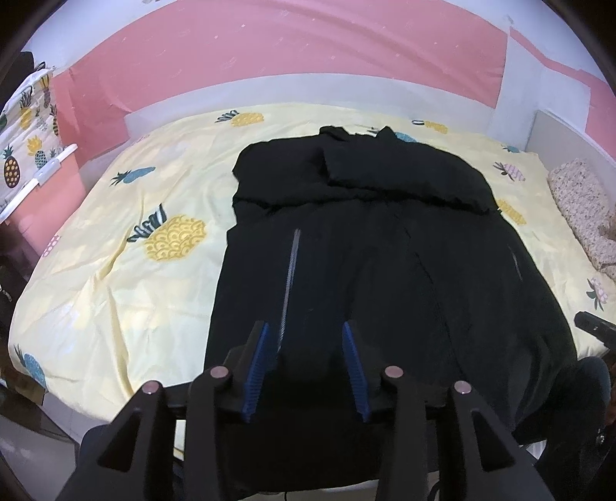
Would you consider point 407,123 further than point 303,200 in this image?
Yes

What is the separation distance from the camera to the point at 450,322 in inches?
7.79

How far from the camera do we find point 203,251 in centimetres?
30.9

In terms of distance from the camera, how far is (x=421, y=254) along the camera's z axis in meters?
0.259

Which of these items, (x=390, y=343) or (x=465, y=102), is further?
(x=465, y=102)

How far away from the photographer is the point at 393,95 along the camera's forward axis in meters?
0.691

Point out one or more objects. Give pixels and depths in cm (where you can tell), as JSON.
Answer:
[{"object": "large black jacket", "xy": [385, 269], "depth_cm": 24.7}, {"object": "yellow pineapple-print sheet", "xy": [134, 289], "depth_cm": 26.2}, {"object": "pineapple-print cloth", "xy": [27, 130]}]

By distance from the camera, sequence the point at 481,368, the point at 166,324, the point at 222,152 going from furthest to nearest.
1. the point at 222,152
2. the point at 166,324
3. the point at 481,368

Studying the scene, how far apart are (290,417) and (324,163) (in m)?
0.366

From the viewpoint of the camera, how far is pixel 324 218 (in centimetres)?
30.3

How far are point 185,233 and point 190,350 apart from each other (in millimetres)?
195

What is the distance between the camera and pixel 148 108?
0.654 meters

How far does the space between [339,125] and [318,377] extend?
70.7cm

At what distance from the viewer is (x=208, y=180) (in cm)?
44.2

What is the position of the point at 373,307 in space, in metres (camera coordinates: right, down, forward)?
(0.064, 0.039, 0.217)

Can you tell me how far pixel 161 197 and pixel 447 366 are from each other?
0.537 meters

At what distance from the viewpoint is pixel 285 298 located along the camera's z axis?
22.4 cm

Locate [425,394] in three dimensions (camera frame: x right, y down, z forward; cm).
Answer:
(4.2, 4.5, 6.7)
